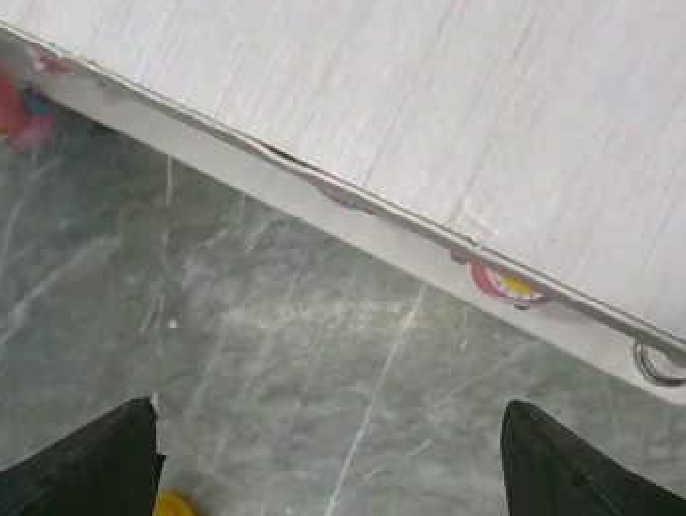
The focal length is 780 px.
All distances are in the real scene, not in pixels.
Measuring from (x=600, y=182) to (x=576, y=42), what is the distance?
0.047 feet

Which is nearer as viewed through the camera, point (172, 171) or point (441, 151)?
point (441, 151)

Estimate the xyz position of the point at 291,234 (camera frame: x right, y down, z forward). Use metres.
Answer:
(-0.031, -0.014, 0.471)

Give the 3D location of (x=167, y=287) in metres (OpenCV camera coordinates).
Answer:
(-0.111, 0.019, 0.495)

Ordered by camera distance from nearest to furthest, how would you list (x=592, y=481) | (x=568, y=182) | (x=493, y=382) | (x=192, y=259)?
(x=568, y=182) → (x=592, y=481) → (x=493, y=382) → (x=192, y=259)

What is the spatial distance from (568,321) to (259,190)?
0.169 meters

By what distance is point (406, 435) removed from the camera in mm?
428

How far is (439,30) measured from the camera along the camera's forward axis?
8.3 cm

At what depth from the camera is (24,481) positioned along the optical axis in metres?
0.099

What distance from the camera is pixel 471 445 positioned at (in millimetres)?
415

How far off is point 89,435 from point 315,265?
1.127 ft

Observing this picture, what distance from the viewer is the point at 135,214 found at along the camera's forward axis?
1.678 ft

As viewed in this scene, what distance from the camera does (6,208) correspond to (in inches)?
21.60

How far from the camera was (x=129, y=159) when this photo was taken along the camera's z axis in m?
0.520

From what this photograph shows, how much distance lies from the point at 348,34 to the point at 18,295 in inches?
19.73

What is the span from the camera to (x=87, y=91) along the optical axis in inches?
17.99

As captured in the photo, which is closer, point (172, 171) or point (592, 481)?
point (592, 481)

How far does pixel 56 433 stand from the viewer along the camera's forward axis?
1.659 feet

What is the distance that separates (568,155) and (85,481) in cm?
7.8

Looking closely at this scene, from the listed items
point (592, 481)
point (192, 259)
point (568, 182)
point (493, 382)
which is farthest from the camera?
point (192, 259)

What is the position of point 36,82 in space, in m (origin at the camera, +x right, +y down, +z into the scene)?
(-0.182, -0.104, 0.472)

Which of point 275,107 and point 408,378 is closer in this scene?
point 275,107
